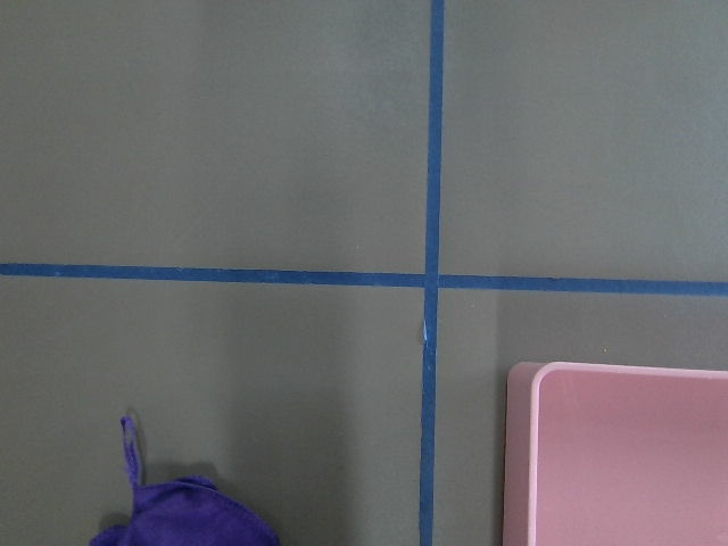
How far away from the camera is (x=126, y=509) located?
1.301 feet

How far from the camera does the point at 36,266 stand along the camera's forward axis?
0.41 meters

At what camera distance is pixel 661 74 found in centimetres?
39.6

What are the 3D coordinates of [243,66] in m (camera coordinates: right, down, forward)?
(-0.096, -0.161, 0.414)

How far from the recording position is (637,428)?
1.239ft

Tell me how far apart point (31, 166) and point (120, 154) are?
0.07 m

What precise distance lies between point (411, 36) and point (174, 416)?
344 mm

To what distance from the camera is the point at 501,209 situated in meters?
0.40

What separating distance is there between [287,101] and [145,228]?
0.15 meters

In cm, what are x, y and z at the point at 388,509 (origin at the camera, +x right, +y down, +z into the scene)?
(1.7, 17.4, 38.5)

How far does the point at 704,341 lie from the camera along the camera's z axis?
38.1 cm

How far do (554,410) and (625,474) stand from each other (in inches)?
2.63

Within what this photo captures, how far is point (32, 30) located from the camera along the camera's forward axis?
42.6 centimetres

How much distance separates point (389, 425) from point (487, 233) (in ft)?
0.53

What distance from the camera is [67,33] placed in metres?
0.42

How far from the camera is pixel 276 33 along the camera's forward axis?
0.41 metres

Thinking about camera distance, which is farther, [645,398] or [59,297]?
[59,297]

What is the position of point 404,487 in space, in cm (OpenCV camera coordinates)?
(2.9, 15.8, 38.5)

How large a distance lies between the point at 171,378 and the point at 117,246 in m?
0.11
